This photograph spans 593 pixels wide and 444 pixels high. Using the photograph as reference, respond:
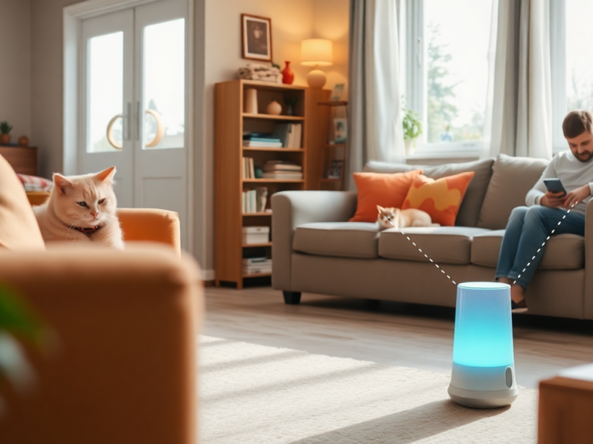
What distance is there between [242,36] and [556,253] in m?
3.14

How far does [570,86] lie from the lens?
4726mm

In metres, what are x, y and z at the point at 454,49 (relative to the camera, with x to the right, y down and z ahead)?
(1.06, -1.16, 5.34)

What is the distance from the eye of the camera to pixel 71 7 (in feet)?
22.7

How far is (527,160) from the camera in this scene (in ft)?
14.0

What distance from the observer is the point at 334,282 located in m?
4.35

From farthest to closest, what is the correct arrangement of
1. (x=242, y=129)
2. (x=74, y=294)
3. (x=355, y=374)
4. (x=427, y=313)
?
(x=242, y=129)
(x=427, y=313)
(x=355, y=374)
(x=74, y=294)

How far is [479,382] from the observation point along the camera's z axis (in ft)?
7.16

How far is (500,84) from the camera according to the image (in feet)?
15.5

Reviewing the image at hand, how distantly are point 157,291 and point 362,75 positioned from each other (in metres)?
4.90

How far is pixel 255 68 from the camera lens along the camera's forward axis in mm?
5567

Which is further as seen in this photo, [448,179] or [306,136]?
[306,136]

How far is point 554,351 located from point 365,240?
1.38m

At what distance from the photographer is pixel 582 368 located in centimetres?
99

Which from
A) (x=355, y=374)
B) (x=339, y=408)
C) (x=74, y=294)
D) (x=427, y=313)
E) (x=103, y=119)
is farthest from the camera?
(x=103, y=119)

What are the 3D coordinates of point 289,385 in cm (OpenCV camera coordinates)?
(-2, 51, 248)

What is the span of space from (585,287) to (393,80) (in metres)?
2.44

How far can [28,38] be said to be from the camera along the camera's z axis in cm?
749

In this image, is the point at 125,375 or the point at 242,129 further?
the point at 242,129

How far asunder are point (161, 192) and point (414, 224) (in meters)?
2.41

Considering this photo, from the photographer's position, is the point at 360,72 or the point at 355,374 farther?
the point at 360,72

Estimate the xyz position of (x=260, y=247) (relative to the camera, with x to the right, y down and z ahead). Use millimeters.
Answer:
(-259, 182, 5804)

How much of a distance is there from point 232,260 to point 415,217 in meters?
1.66
